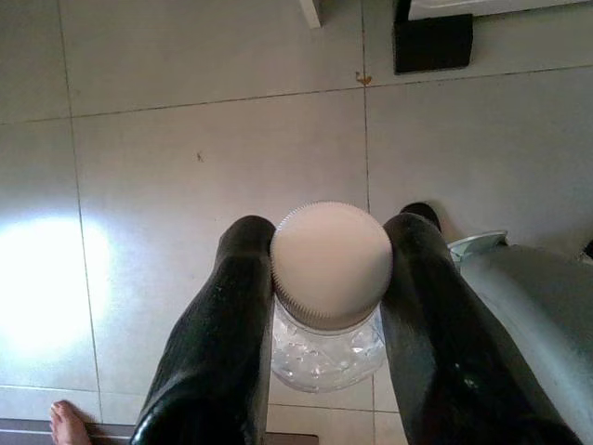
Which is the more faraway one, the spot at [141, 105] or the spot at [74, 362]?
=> the spot at [74, 362]
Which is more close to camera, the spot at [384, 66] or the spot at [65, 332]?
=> the spot at [384, 66]
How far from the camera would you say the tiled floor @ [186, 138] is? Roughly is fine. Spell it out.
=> seven hundred millimetres
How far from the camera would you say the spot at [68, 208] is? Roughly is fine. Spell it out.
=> seven hundred seventy-five millimetres
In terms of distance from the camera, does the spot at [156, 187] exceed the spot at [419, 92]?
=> yes
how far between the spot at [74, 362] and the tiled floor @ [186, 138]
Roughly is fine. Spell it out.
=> five hundred fifty-three millimetres
